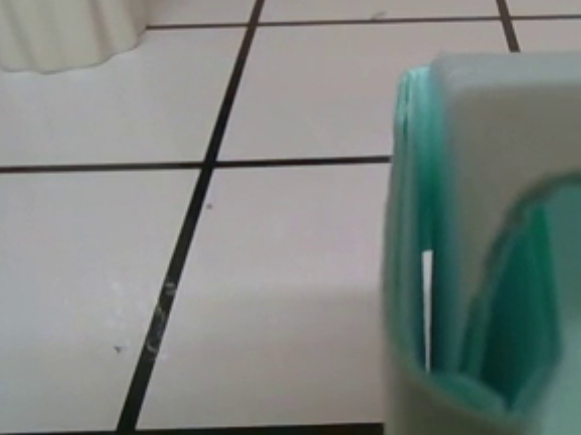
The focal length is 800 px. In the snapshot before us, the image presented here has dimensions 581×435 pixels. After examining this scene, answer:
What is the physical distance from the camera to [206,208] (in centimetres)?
22.6

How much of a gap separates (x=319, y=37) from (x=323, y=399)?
178mm

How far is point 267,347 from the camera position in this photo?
7.11 inches

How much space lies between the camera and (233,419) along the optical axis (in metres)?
0.165

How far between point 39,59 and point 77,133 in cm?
5.0

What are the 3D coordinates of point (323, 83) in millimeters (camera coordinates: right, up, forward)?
(12, 46, 278)

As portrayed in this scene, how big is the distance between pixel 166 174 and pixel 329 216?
0.054m

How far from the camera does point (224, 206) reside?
0.742 feet

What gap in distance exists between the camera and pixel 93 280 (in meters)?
0.206

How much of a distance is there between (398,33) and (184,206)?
0.410 feet

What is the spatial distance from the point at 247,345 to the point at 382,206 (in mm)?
60

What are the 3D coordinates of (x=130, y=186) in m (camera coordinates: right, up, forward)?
(-0.045, 0.009, 0.240)

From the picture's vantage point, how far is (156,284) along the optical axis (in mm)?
202

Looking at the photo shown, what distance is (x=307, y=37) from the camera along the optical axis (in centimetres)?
31.0

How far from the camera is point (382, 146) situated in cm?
24.4

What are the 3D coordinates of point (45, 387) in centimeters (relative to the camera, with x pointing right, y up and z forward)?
(-5.1, -3.7, 17.9)

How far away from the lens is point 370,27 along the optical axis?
314 millimetres
